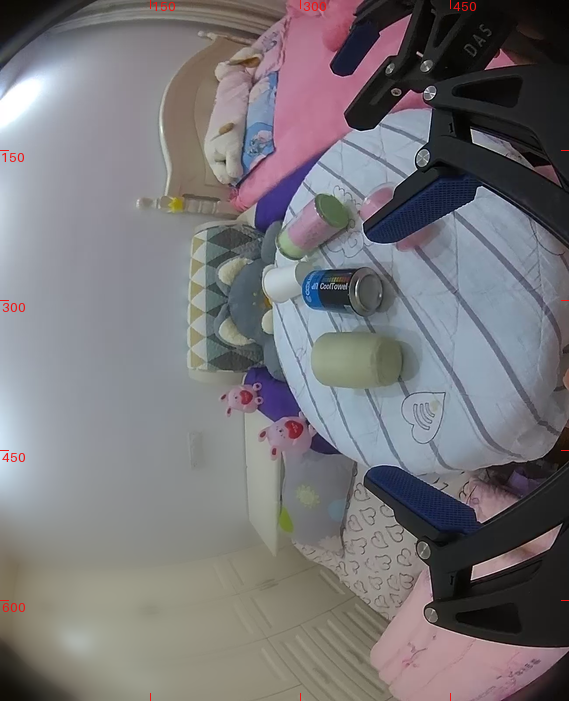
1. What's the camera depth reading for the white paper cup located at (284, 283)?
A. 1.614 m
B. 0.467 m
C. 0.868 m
B. 0.467 m
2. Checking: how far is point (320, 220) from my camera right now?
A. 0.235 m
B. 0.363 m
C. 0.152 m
B. 0.363 m
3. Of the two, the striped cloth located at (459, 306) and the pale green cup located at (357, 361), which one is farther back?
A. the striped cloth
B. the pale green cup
B. the pale green cup
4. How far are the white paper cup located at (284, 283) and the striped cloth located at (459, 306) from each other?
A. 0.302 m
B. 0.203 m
A. 0.302 m
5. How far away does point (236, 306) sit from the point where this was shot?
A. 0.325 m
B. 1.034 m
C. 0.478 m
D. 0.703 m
B. 1.034 m
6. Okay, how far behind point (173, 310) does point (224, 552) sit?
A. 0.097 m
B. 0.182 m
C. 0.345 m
C. 0.345 m
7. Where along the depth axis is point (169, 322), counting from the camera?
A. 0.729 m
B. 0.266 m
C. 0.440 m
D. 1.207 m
D. 1.207 m
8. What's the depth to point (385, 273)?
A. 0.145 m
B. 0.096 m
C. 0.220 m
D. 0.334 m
D. 0.334 m
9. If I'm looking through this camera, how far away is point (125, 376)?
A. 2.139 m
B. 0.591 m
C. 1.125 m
C. 1.125 m
